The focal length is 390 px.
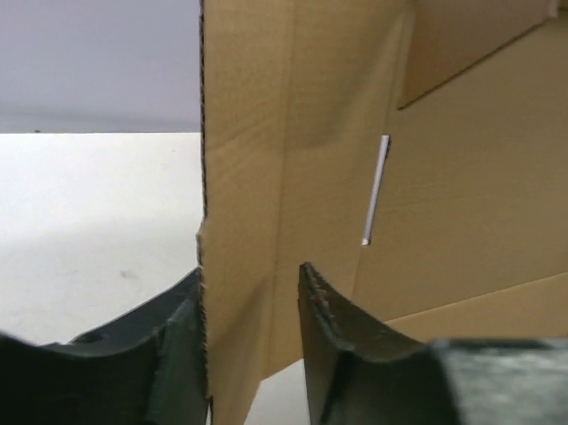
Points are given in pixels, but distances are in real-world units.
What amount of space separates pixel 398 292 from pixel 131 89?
1.829 feet

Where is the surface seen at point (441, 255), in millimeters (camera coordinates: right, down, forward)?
(98, 27, 243)

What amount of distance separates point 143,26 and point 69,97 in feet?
0.494

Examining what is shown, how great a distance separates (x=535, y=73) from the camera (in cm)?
21.7

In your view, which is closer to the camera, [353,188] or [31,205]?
[353,188]

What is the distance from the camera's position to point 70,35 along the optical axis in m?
0.482

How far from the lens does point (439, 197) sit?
8.78 inches

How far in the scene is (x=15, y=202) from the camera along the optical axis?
1.494ft

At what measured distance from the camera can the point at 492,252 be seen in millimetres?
263

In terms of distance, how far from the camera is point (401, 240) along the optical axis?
0.733 ft

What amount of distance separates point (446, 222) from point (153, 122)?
2.051ft

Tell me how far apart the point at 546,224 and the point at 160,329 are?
0.958 feet

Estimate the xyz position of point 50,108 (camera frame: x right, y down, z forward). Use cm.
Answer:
(-34.0, -15.1, 55.4)

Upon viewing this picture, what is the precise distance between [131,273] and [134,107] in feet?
1.033

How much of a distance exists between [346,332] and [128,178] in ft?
1.921

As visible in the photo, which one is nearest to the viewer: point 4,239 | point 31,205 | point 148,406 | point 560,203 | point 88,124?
point 148,406

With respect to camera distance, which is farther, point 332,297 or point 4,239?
point 4,239

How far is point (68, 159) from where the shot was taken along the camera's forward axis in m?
0.551

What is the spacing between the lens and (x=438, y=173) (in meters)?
0.215

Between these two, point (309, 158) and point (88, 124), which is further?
point (88, 124)

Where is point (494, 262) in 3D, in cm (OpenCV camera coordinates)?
(14.5, 3.4, 26.8)

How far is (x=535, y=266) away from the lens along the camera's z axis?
291 millimetres

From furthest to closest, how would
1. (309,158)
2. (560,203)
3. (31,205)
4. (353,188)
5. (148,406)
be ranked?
1. (31,205)
2. (560,203)
3. (353,188)
4. (309,158)
5. (148,406)
